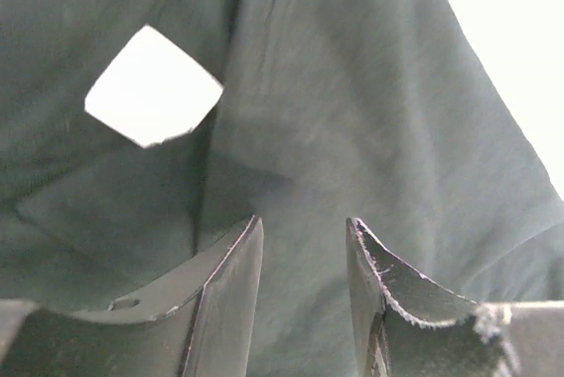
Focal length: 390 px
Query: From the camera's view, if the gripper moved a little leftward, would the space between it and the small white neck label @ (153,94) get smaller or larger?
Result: smaller
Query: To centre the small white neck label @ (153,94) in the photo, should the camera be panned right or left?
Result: left
